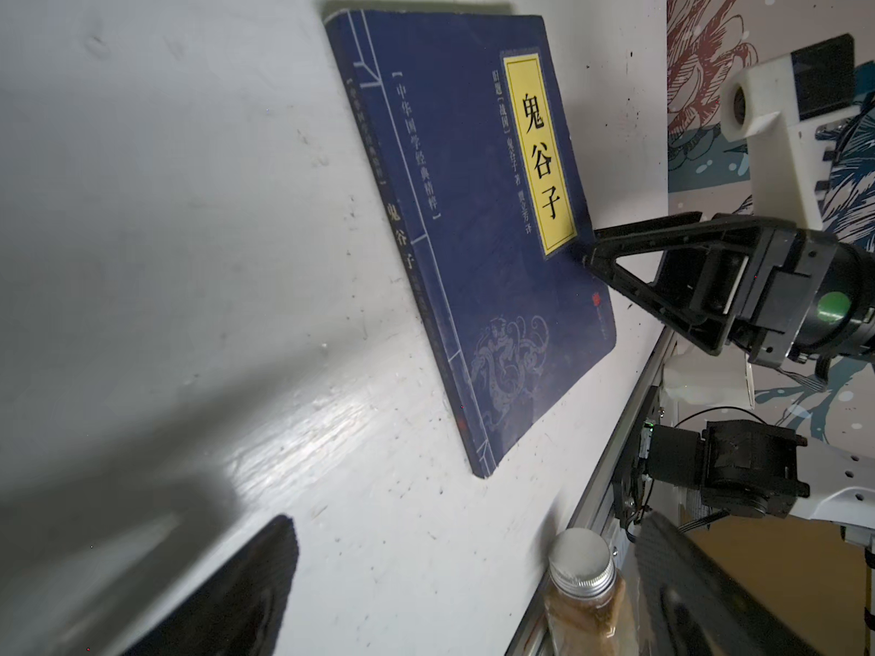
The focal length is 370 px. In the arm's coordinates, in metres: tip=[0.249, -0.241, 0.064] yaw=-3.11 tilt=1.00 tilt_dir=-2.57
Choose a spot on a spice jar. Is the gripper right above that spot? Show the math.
Spice jar: pixel (582, 580)
Where the gripper would land: (340, 479)
Error right in the picture: about 0.158 m
Error up in the picture: about -0.107 m
Picture right, in the arm's axes = (cos(yaw), sin(yaw)) = (cos(-3.11), sin(-3.11)) = (-1.000, -0.032)
Picture up, in the arm's axes = (-sin(yaw), cos(yaw)) = (0.032, -1.000)
Move = error right * picture right + error up * picture up = 0.158 * (-1.000, -0.032) + (-0.107) * (0.032, -1.000) = (-0.161, 0.102) m
New position = tip + move = (0.249, -0.241) + (-0.161, 0.102) = (0.088, -0.139) m
Distance to move = sqrt((-0.161)^2 + 0.102^2) = 0.191 m
Lined up (within 0.02 m)? 0.191 >= 0.02, so no
